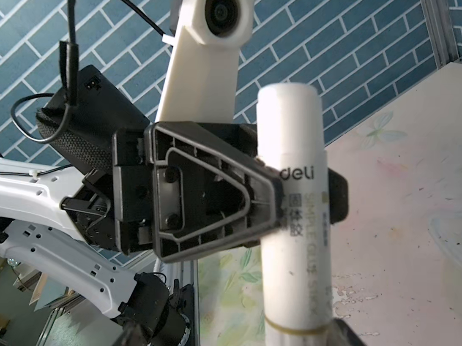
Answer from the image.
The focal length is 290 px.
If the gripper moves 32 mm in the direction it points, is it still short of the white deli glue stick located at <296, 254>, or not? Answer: No.
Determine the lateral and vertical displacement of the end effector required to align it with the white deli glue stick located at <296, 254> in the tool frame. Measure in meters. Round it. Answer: 0.02 m to the right, then 0.02 m up.
